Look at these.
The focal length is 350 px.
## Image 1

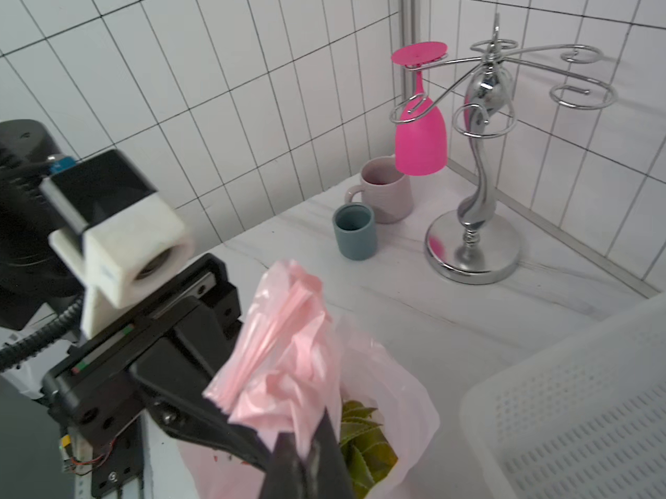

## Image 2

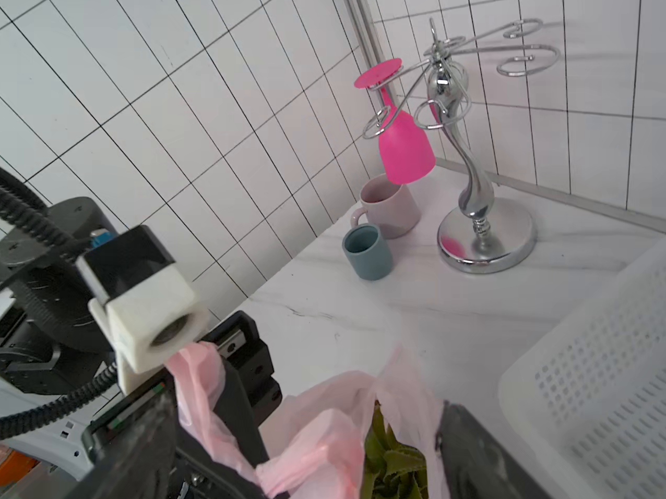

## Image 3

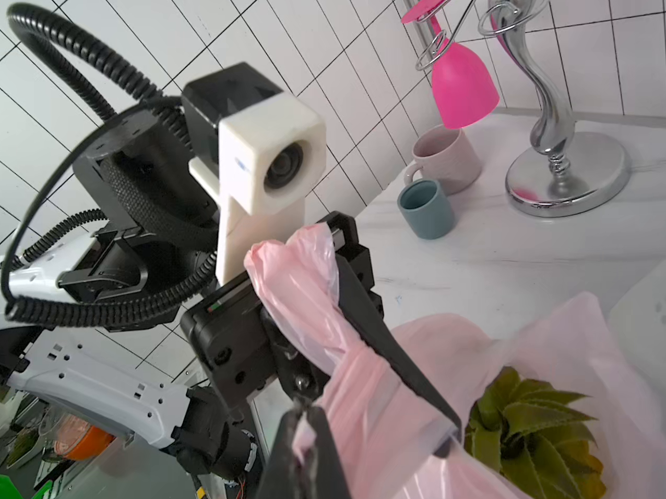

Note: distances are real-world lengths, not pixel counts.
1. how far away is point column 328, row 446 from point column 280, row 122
8.6cm
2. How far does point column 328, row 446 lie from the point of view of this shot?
8.0cm
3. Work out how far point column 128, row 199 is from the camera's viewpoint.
19.1cm
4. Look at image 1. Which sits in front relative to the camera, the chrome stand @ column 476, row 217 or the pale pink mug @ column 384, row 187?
the chrome stand
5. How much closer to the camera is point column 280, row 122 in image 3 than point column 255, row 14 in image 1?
45.6cm
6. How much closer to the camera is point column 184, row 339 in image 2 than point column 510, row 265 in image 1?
43.0cm
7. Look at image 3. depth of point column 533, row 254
50.4cm
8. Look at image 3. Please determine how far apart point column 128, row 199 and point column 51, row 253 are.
20.9cm
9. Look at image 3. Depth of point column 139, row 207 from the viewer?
19.4cm
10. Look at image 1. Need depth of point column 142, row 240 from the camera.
11.6cm
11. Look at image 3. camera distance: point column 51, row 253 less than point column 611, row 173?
yes
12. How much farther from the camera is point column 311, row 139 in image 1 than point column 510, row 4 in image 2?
27.4cm
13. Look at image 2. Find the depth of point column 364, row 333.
59.3cm
